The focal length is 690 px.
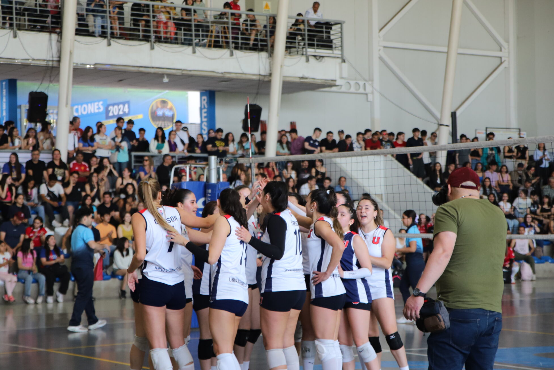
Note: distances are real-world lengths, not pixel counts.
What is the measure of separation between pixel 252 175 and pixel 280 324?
3.98 meters

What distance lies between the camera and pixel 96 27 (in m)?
18.2

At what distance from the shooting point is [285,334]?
5.65m

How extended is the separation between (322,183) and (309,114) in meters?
8.09

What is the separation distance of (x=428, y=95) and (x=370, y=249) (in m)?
19.8

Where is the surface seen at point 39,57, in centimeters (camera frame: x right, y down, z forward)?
(-598, -320, 1715)

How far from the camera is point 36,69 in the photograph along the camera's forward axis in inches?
719

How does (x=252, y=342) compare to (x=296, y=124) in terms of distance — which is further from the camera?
(x=296, y=124)

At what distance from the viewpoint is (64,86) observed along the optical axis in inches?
639

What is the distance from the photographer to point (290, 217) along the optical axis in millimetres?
5715

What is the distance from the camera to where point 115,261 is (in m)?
14.9

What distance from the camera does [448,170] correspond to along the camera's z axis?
709 inches

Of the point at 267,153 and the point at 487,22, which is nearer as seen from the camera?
the point at 267,153

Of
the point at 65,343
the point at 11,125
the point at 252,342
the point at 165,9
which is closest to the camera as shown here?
the point at 252,342

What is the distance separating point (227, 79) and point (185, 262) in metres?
14.7

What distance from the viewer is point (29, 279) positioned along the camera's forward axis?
1383 cm

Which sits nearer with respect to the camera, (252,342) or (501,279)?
(501,279)

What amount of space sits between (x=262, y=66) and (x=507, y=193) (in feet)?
25.4

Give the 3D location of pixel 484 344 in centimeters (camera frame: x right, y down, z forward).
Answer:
(124, 96, 422)

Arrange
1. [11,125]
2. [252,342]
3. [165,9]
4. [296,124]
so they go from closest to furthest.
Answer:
[252,342], [11,125], [165,9], [296,124]

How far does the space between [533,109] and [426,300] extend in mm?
24491

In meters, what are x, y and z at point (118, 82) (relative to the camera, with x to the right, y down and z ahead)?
(-4.79, -3.09, 20.78)

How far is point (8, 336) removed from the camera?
31.8 feet
